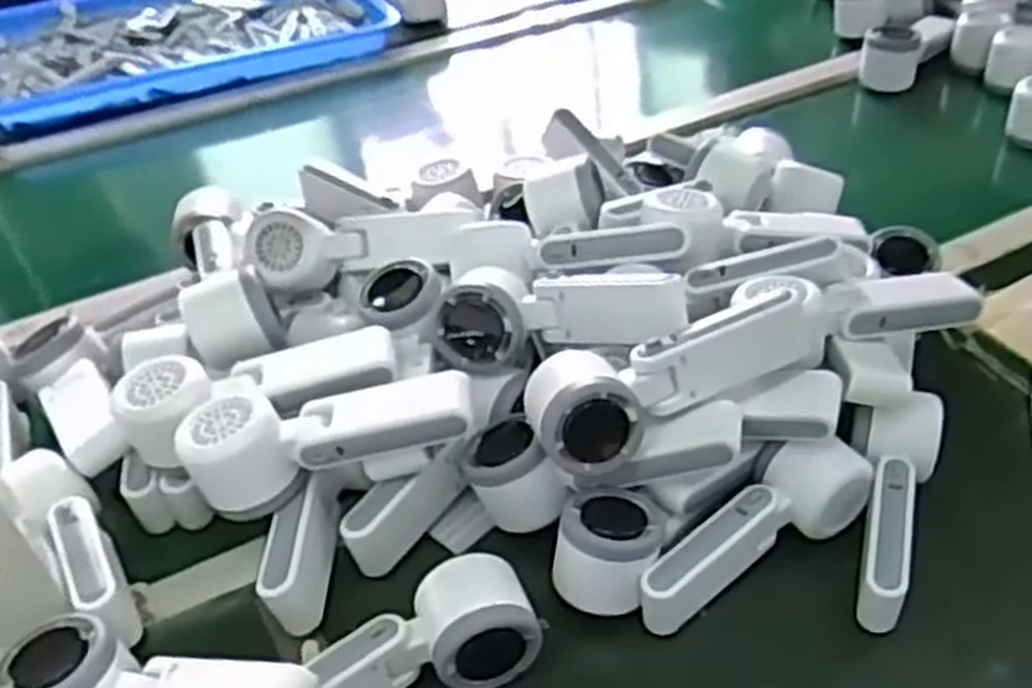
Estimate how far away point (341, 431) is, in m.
0.56
